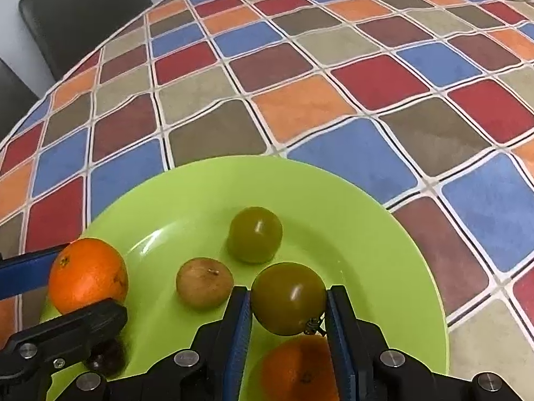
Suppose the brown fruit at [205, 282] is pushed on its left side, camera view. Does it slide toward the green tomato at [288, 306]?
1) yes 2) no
1
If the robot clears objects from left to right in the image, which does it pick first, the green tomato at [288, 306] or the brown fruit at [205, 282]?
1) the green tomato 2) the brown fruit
2
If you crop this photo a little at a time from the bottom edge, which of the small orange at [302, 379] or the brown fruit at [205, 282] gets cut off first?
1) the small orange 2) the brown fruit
1
